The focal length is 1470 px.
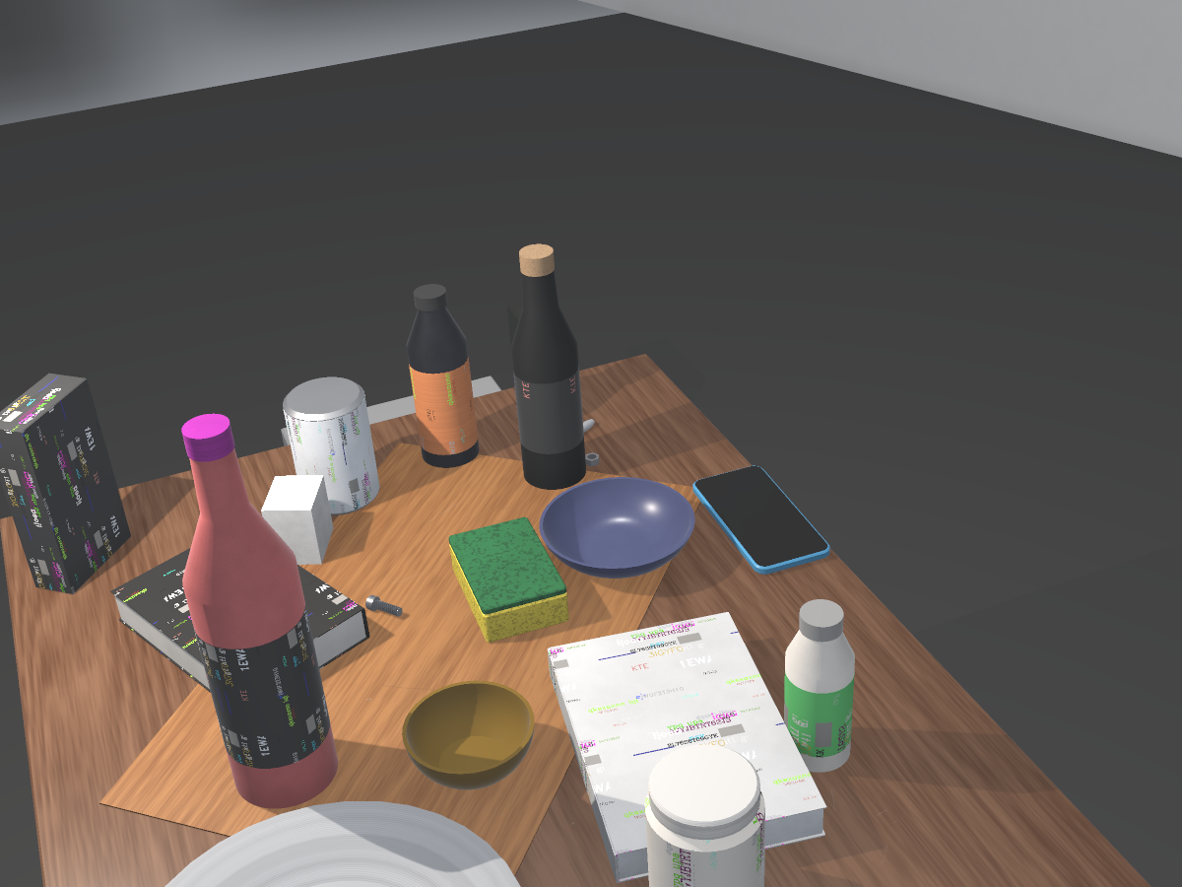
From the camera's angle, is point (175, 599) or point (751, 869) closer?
point (751, 869)

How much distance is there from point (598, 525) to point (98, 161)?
3982 mm

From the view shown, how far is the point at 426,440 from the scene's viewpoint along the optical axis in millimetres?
1409

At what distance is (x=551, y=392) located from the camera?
1.319 metres

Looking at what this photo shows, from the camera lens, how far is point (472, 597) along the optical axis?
47.68 inches

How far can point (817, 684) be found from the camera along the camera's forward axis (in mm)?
1012

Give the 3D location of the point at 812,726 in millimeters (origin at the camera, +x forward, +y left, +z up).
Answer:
(1034, -156, -199)

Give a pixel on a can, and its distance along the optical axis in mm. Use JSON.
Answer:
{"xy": [333, 441], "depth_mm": 1314}

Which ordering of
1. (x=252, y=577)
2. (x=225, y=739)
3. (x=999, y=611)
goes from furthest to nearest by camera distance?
(x=999, y=611)
(x=225, y=739)
(x=252, y=577)

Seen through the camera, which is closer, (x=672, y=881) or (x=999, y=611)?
(x=672, y=881)

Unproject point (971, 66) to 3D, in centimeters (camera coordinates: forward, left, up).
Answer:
(474.2, -123.0, 121.7)

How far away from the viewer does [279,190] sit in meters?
4.510

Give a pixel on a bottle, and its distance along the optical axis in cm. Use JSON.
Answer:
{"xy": [547, 379], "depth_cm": 131.2}

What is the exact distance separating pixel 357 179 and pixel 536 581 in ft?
11.610

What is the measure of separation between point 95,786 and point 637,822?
410 millimetres

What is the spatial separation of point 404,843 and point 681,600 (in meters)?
0.335

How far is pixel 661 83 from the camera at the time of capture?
16.838 ft

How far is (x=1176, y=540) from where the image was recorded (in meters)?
2.792

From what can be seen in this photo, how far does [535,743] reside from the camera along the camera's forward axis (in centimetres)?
109.6
